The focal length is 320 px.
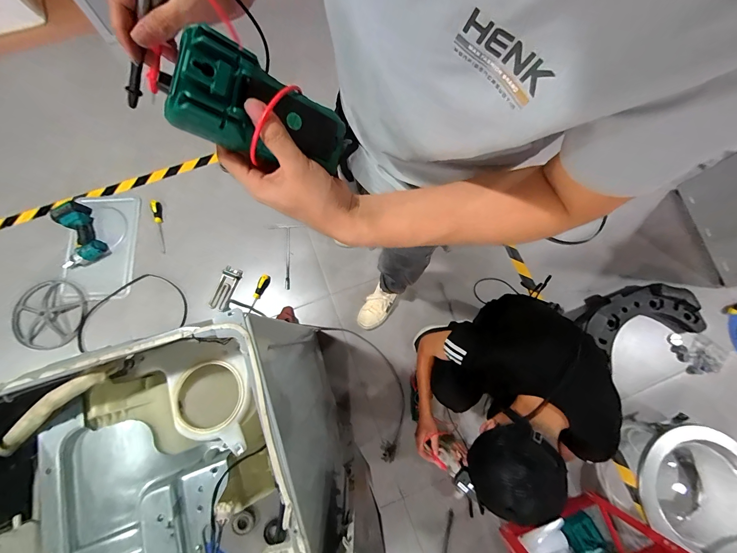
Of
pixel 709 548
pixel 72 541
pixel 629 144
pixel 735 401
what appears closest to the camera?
pixel 629 144

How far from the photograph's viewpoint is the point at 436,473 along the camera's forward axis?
3.766ft

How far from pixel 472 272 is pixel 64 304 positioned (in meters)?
1.650

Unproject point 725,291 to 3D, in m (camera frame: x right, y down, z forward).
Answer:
(1.474, 0.060, 1.316)

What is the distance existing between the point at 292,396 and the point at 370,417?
0.358 m

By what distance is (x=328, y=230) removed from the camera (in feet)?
0.928

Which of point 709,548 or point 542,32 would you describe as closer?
point 542,32

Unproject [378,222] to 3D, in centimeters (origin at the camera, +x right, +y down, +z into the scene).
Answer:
(0.9, -4.9, 29.3)

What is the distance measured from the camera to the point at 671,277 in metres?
1.289

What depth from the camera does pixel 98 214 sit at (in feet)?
4.401

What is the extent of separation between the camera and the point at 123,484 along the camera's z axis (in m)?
0.494

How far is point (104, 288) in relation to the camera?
4.262 ft

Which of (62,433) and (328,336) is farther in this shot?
(328,336)

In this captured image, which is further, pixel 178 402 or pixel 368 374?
pixel 368 374

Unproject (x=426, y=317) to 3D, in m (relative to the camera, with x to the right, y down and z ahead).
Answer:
(0.235, 0.165, 1.298)

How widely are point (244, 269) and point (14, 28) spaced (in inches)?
72.20

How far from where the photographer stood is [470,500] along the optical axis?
1.132 m

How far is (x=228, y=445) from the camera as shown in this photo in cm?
53.2

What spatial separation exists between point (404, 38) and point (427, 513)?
1.389 metres

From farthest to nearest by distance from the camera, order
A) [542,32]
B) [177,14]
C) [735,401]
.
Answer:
[735,401], [177,14], [542,32]

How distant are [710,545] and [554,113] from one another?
1585 millimetres

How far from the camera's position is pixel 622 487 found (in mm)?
1160

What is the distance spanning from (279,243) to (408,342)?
0.677 meters
